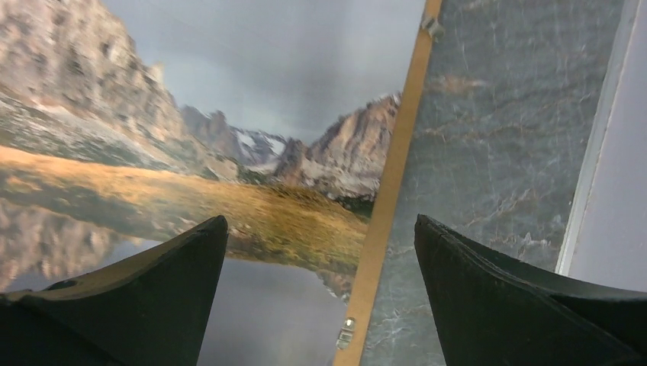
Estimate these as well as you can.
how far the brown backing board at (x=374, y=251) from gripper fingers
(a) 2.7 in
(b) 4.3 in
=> (a) 2.7 in
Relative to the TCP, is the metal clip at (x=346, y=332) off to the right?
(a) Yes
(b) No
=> (a) Yes
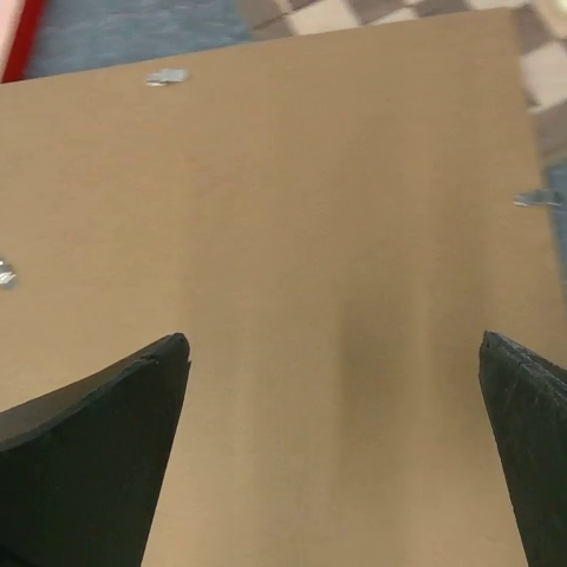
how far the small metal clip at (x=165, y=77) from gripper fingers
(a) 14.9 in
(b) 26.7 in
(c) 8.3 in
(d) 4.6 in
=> (c) 8.3 in
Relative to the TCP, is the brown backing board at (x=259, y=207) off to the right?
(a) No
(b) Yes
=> (a) No
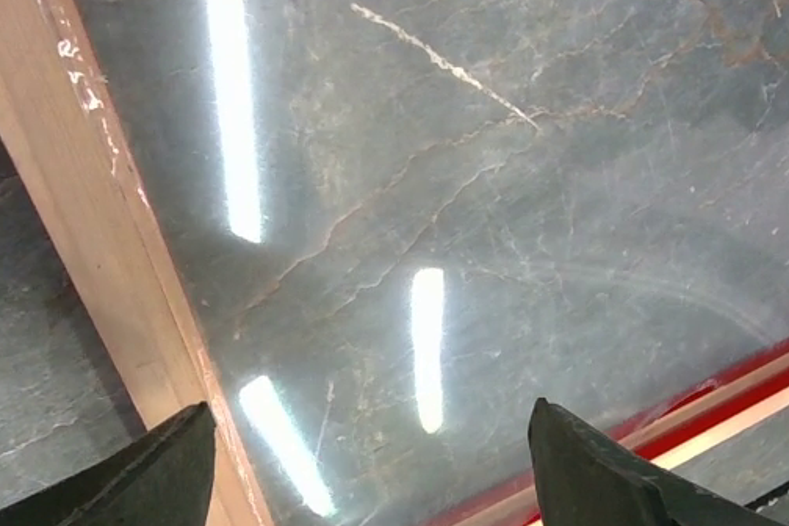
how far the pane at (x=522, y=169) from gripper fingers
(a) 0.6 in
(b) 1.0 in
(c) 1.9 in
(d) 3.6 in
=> (d) 3.6 in
